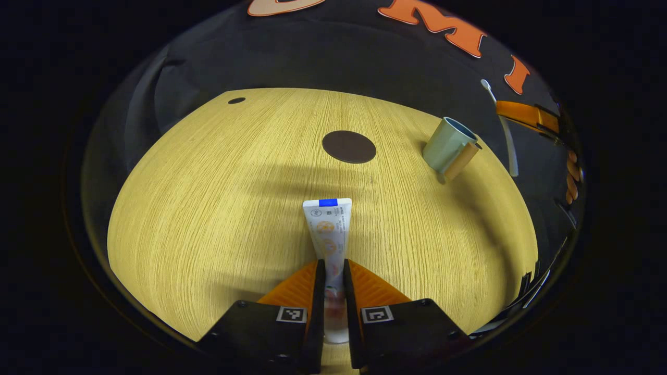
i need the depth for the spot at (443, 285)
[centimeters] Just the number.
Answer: 14.5
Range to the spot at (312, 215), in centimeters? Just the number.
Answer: 13.2
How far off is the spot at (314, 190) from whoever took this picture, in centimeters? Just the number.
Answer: 21.2
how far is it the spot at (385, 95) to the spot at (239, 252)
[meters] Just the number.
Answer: 0.598
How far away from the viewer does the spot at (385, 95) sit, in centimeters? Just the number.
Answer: 45.4
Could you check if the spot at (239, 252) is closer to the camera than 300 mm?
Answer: yes
